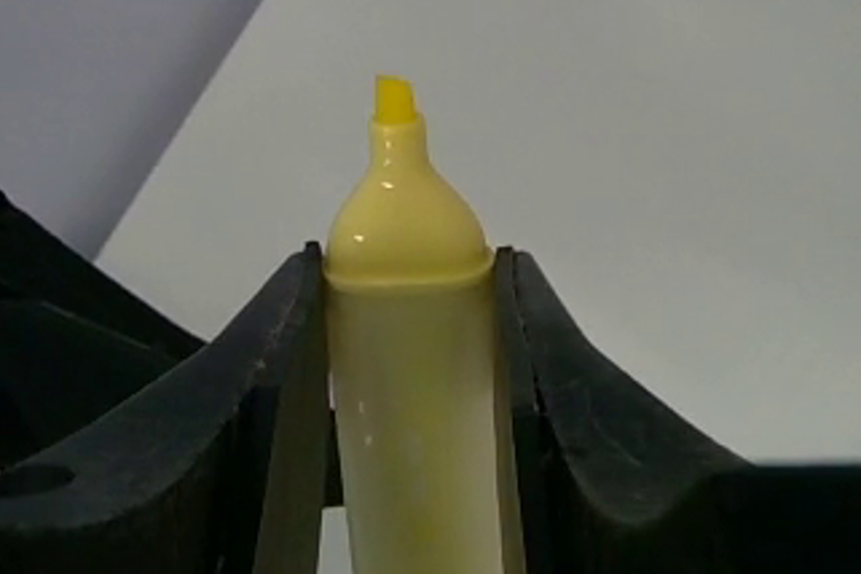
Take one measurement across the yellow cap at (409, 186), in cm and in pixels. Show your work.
Real size ≈ 2.7 cm
Opposite edges: (409, 84), (409, 285)
Apparent size = 285 - 84 = 201 px
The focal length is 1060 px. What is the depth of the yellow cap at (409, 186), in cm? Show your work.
Depth = focal length * real size / apparent size = 1060 * 2.7 / 201 = 14.2 cm
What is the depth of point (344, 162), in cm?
51.3
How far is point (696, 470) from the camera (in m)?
0.076
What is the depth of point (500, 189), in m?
0.445
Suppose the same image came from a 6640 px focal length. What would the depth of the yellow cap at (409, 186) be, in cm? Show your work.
Depth = focal length * real size / apparent size = 6640 * 2.7 / 201 = 89.2 cm
